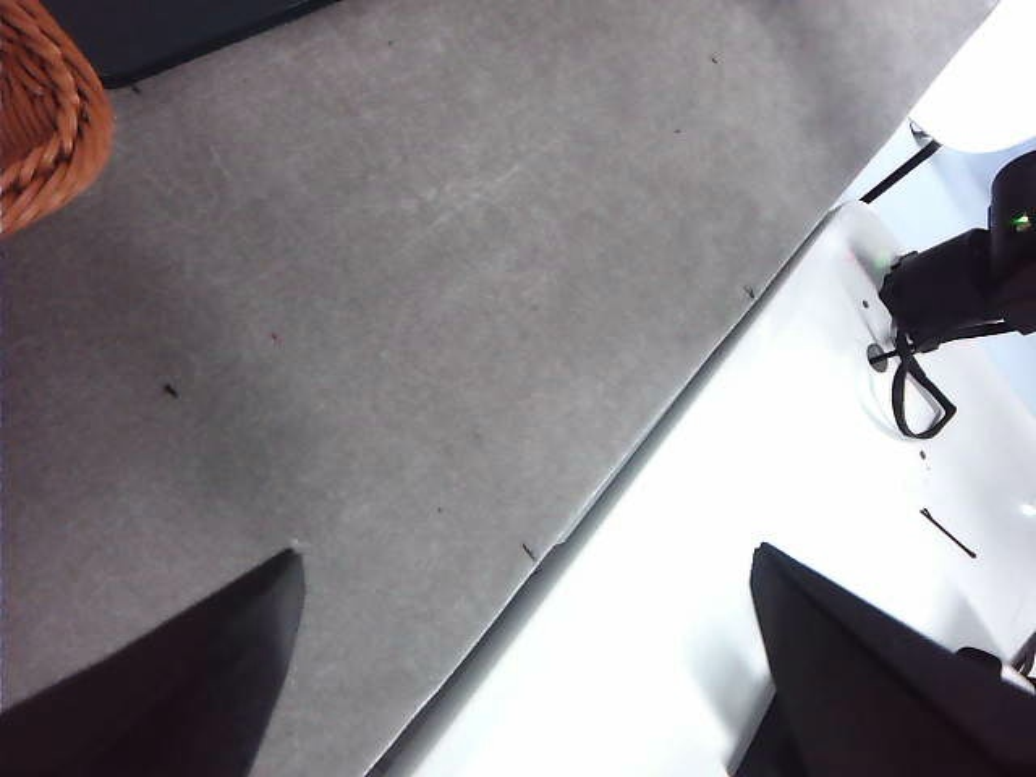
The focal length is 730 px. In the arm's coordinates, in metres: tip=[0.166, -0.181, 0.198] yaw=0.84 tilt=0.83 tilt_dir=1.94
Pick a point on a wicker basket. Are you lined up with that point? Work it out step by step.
Wicker basket: at (55, 109)
Spot straight below the gripper: (318, 624)
Offset right in the image: about -0.106 m
Offset up in the image: about 0.139 m
Image right, in the arm's axes = (cos(yaw), sin(yaw)) = (cos(0.84), sin(0.84)) = (0.667, 0.745)
Image up, in the arm's axes = (-sin(yaw), cos(yaw)) = (-0.745, 0.667)
Move = offset right * image right + offset up * image up = -0.106 * (0.667, 0.745) + 0.139 * (-0.745, 0.667) = (-0.174, 0.014) m
New position = tip + move = (0.166, -0.181) + (-0.174, 0.014) = (-0.008, -0.167) m
Distance to move = sqrt((-0.174)^2 + 0.014^2) = 0.175 m
Lined up (within 0.02 m)? 0.175 >= 0.02, so no
